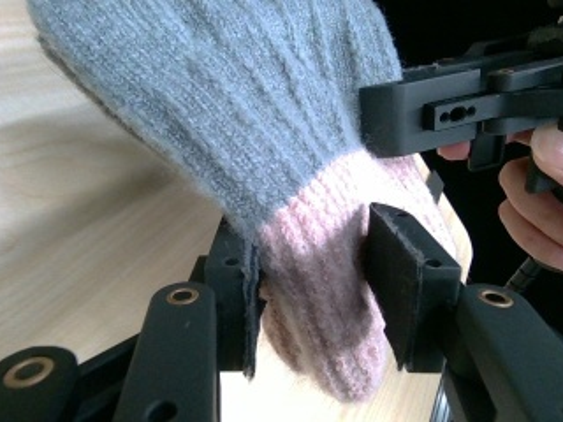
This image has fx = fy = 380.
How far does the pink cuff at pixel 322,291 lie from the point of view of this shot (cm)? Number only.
9.1
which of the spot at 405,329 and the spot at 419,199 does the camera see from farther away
spot at 419,199
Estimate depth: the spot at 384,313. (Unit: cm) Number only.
9.0
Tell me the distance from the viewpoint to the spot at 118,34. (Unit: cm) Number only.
7.7
